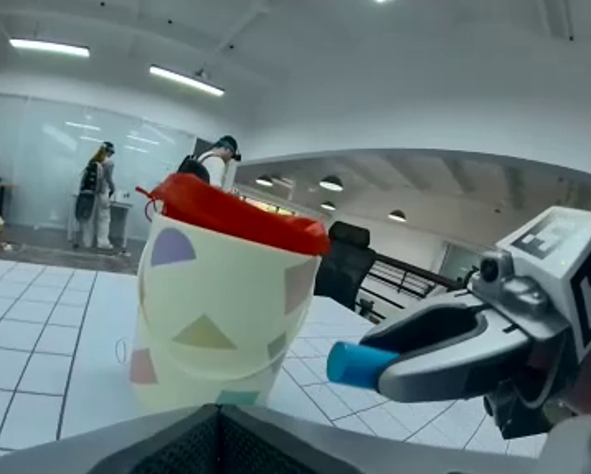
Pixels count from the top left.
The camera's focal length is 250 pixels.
What distance is the spot at pixel (283, 177) from the camera at? In m, please.
Answer: About 5.432 m.
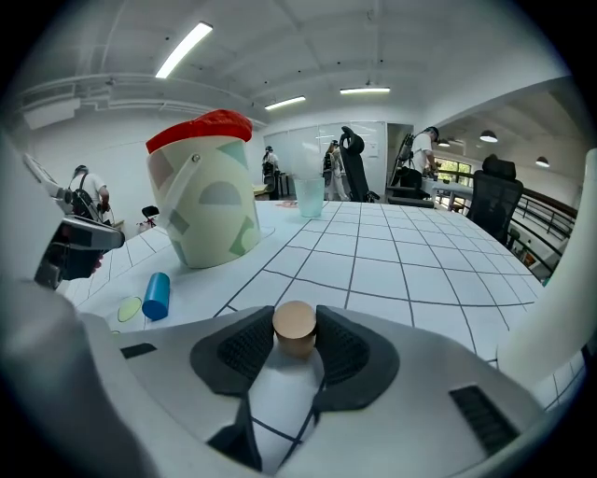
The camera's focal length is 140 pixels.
What distance is the spot at pixel (216, 229) from the camera at? In m, please.
Answer: About 0.189 m.
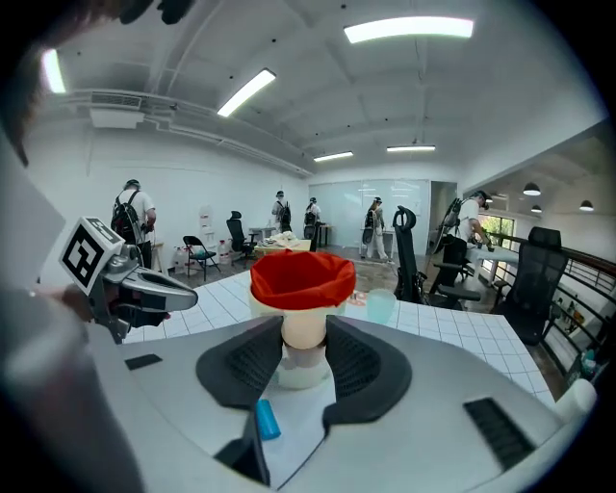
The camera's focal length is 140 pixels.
What distance is the spot at pixel (329, 137) from the camera at? In m, please.
Answer: About 3.892 m.
